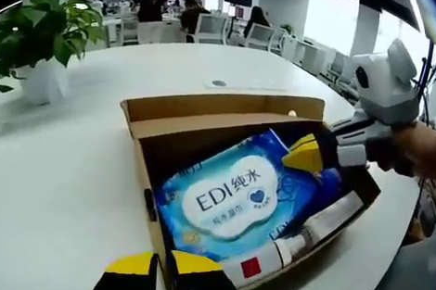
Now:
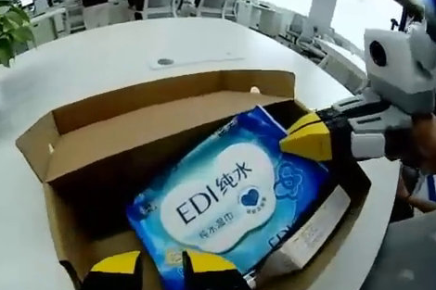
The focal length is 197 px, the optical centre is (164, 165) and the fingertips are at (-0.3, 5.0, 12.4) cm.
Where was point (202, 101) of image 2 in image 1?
[243, 116]
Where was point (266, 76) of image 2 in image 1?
[302, 102]
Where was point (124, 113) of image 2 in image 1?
[179, 116]
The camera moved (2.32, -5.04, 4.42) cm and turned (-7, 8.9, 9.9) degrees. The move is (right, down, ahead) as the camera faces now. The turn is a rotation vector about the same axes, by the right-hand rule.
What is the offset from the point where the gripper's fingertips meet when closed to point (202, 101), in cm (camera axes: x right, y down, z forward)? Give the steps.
Same point in image 1: (243, 116)
Lens distortion: too large to triangulate
Estimated depth ≈ 26.3 cm
Right of the camera ≈ 5.4 cm
Down from the camera ≈ -9.1 cm
From the fingertips = (right, down, depth) − fingertips = (5.4, -9.1, 26.3) − (-0.3, 5.0, 12.4) = (5.7, -14.1, 13.9) cm
Would the fingertips close on that exact spot? no
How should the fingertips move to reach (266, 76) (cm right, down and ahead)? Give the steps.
Same point in image 1: (302, 102)
Lens distortion: too large to triangulate
Estimated depth ≈ 24.0 cm
Right of the camera ≈ 15.2 cm
Down from the camera ≈ -13.3 cm
From the fingertips = (right, down, depth) − fingertips = (15.2, -13.3, 24.0) − (-0.3, 5.0, 12.4) = (15.5, -18.3, 11.6) cm
Would the fingertips close on that exact spot? no
